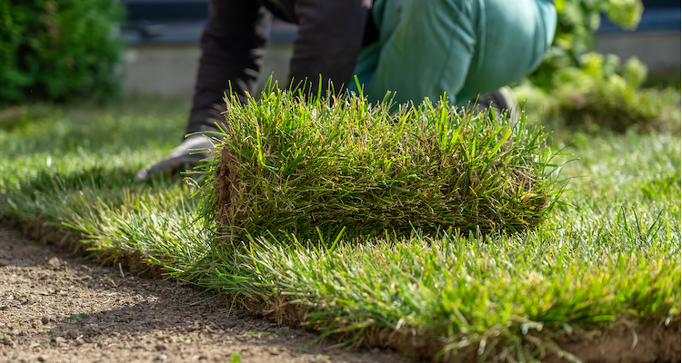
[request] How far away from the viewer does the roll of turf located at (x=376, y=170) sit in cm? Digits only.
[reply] 101.1
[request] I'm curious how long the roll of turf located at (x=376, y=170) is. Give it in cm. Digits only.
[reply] 40.0
